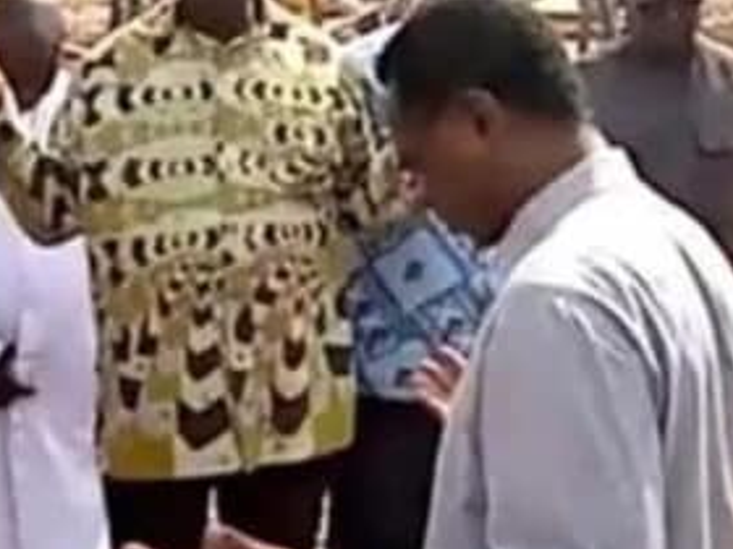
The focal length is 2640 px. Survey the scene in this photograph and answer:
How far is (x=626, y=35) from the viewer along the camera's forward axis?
14.5ft

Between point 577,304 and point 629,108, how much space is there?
219 centimetres

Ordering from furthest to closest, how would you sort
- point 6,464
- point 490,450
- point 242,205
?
point 6,464 → point 242,205 → point 490,450

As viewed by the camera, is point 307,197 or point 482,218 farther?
point 307,197

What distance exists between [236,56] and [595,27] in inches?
233

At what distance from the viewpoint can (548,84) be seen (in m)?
2.27

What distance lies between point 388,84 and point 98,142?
1.28 metres

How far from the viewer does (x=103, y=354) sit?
143 inches

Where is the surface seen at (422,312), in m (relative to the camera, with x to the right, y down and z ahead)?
(0.08, 0.05, 3.80)

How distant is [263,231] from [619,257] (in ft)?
4.68

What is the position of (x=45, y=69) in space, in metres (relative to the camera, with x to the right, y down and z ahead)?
(-0.51, -0.33, 4.22)

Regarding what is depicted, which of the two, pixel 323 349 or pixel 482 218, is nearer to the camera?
pixel 482 218

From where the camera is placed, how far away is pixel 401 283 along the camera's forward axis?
3803 mm

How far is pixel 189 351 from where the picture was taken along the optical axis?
354 cm

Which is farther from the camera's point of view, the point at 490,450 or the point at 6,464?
the point at 6,464

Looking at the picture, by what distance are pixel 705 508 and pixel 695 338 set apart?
148mm

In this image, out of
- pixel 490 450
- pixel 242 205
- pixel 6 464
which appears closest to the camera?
pixel 490 450

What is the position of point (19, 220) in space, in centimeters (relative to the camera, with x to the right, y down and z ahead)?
(-48, -7, 365)

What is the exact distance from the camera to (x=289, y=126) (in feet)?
11.7

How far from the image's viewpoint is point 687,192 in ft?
14.0

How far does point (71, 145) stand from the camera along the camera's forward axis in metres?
3.57

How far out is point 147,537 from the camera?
3616mm

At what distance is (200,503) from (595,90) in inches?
42.9
